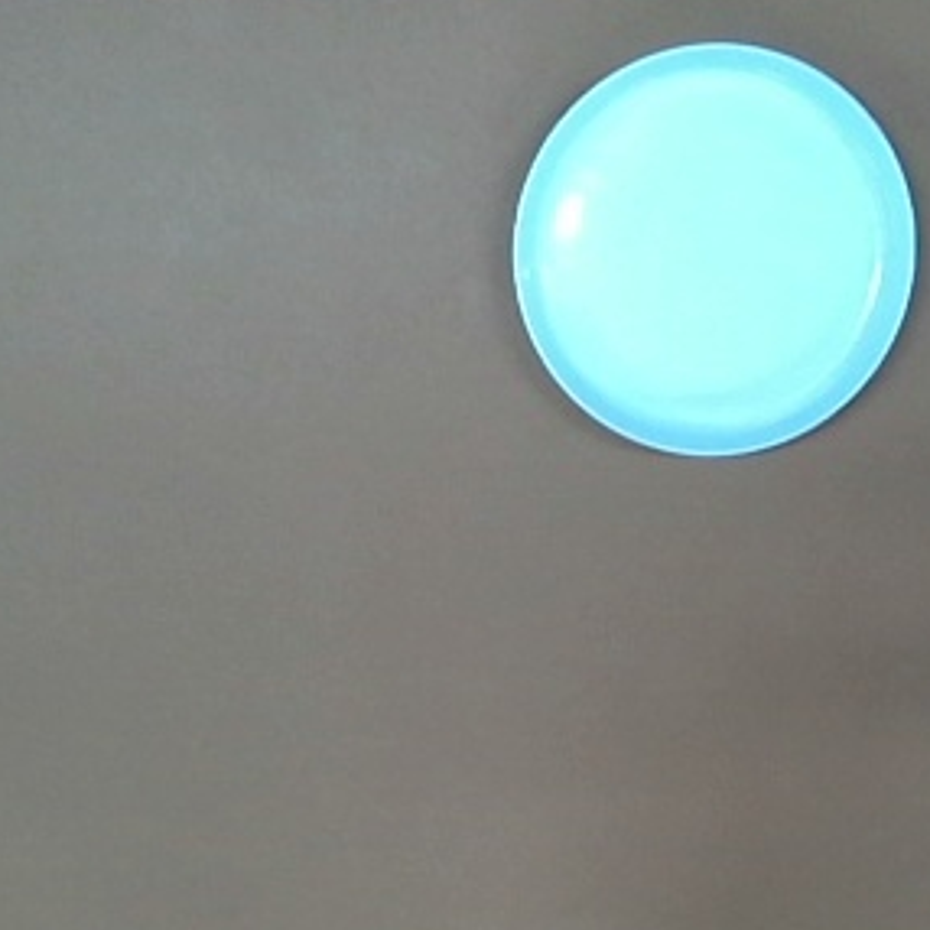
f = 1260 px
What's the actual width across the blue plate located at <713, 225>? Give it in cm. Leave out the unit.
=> 18.6
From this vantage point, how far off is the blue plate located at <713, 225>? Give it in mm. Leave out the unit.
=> 591
